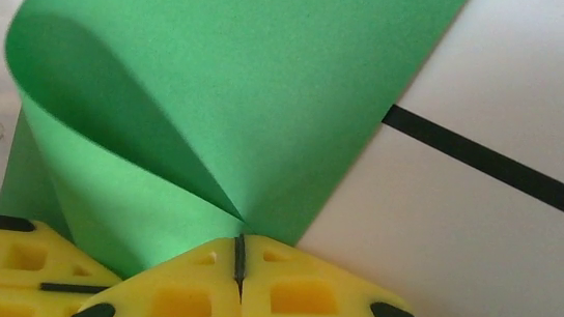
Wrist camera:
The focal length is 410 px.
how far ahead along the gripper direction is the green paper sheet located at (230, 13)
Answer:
2.0 cm
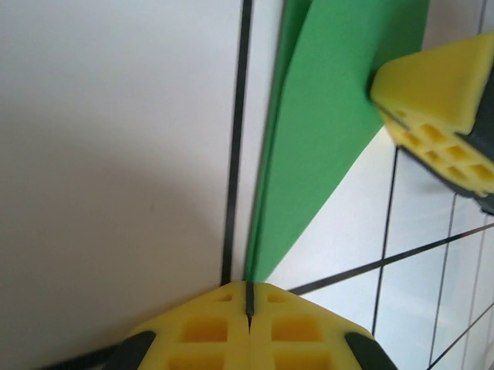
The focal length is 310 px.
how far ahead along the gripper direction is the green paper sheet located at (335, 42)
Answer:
5.0 cm
